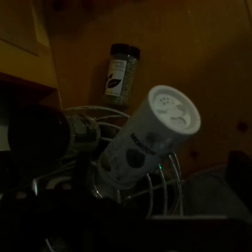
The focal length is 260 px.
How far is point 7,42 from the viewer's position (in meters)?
0.327

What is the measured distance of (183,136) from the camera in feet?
0.544

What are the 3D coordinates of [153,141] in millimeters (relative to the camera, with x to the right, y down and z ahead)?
(18, 10, 172)

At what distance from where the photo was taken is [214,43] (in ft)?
1.253

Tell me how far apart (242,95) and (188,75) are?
7.9 cm

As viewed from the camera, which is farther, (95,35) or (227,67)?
(95,35)

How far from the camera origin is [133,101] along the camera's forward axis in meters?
0.404

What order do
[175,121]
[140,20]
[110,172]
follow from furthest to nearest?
[140,20]
[110,172]
[175,121]

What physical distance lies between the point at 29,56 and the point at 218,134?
296 mm

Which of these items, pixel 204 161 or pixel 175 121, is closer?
pixel 175 121

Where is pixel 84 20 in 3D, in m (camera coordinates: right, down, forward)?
(-0.070, -0.176, 0.426)

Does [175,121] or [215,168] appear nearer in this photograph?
[175,121]

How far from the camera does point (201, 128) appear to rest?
0.383 meters

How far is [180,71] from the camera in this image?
1.282ft

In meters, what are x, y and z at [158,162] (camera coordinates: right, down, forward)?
(0.023, 0.027, 0.188)

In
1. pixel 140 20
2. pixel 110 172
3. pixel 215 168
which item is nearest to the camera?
pixel 110 172

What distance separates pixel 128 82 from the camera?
1.233 feet

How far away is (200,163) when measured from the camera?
0.382 metres

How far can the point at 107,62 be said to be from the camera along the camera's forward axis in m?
0.415

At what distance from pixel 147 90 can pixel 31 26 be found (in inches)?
8.03

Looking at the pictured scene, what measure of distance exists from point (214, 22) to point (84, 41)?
202mm

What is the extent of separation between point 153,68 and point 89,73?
104 millimetres
